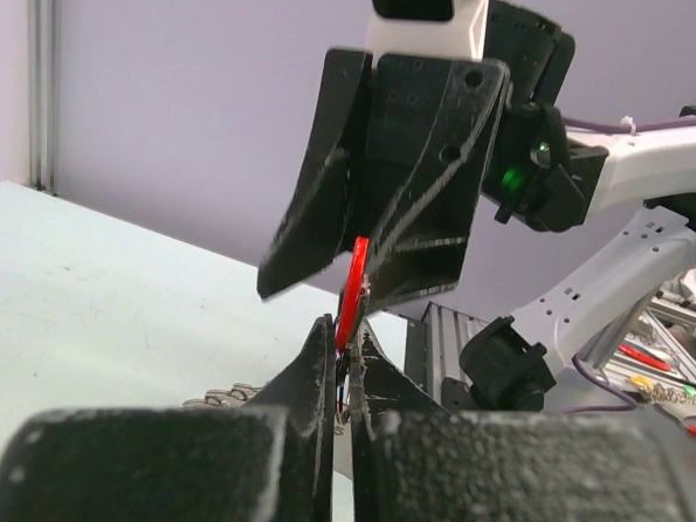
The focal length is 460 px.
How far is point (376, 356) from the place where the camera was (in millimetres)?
106

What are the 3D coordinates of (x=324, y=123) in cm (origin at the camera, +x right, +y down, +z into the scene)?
(-1.1, -6.3, 21.2)

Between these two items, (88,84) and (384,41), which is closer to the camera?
(384,41)

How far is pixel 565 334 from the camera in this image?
1.439 feet

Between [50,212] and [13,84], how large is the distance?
0.210m

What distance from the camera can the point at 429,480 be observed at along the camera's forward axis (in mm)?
31

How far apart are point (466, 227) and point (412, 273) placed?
3.4 cm

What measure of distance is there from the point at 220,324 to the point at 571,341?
41.3cm

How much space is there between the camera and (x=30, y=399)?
41.2cm

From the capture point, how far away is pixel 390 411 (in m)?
0.074

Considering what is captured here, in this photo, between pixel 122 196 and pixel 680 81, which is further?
pixel 122 196

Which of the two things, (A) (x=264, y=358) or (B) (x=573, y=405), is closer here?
(A) (x=264, y=358)

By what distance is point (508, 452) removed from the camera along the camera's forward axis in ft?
0.106

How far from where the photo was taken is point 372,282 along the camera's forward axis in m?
0.173

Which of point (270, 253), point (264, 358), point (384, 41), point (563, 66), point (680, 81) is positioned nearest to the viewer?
point (270, 253)

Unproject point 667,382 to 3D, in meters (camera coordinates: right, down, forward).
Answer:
(0.584, 0.221, 0.821)

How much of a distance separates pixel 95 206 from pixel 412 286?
2.714 feet

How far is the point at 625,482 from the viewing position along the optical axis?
31 mm

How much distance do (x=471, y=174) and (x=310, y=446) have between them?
0.176m

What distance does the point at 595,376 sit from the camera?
75.9 cm

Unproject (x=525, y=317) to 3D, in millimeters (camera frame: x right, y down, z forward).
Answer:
(182, 58, 466)

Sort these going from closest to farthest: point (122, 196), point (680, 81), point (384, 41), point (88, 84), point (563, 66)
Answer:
point (384, 41) → point (563, 66) → point (680, 81) → point (88, 84) → point (122, 196)

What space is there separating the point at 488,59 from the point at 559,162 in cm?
8.2
